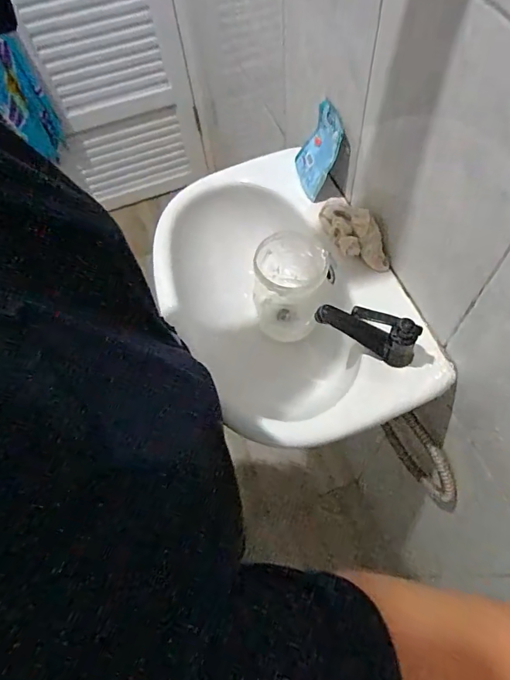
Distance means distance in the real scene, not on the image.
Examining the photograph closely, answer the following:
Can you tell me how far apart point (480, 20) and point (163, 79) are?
1320mm

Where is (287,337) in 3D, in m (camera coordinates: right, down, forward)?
(0.049, -0.005, 0.676)

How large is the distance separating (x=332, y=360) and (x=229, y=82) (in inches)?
46.42

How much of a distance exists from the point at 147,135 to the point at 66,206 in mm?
1417

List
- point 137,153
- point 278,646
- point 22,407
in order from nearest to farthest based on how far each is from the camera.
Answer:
1. point 278,646
2. point 22,407
3. point 137,153

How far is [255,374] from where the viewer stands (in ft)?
2.182

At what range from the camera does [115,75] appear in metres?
1.351

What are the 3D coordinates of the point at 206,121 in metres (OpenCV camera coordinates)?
(-0.167, -0.756, 1.541)

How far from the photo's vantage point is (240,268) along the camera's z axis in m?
0.708

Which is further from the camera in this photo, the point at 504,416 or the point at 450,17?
the point at 504,416

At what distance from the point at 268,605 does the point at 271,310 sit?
46.8 centimetres

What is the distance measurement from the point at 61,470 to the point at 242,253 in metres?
0.475

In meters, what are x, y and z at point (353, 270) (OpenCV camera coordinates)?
(0.130, -0.092, 0.592)

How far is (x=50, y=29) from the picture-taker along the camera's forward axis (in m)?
1.191

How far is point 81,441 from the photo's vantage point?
305 mm

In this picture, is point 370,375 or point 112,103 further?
point 112,103

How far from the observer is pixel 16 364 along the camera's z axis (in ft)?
0.968

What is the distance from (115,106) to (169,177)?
0.327 meters

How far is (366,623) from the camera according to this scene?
27.7cm

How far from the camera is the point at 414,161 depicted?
18.65 inches

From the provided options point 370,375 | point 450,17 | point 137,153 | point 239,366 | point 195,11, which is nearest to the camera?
point 450,17

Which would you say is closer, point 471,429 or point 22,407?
point 22,407

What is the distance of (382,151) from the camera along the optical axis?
1.838ft
